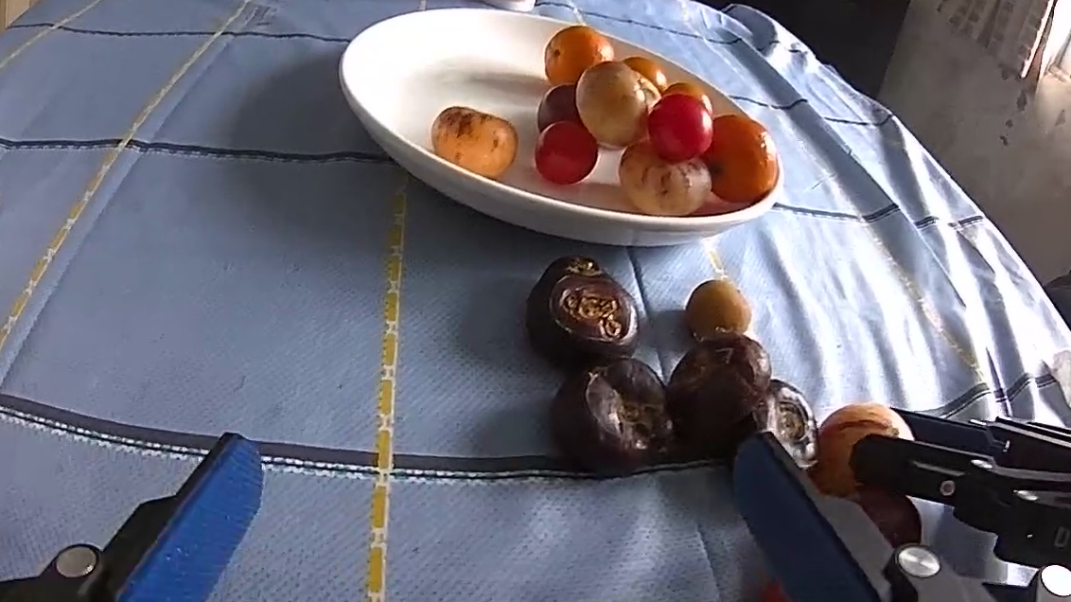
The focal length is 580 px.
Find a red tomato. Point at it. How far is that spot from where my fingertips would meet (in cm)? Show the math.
Where the fingertips would meet: pixel (495, 431), depth ≈ 13.1 cm
Red tomato: pixel (565, 148), depth ≈ 27.3 cm
Forward = object depth - fingertip depth = 27.3 - 13.1 = 14.2 cm
Right of the fingertips ≈ 3.3 cm
Down from the fingertips ≈ -9.7 cm
Straight-line distance = √(forward² + right² + down²) = √(14.2² + 3.3² + (-9.7)²) = 17.5 cm
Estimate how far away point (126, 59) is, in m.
0.33
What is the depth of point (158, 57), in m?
0.34
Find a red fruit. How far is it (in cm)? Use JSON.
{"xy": [681, 131], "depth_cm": 25.0}
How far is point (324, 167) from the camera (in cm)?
27.9
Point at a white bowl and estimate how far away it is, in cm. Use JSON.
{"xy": [408, 66], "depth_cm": 34.3}
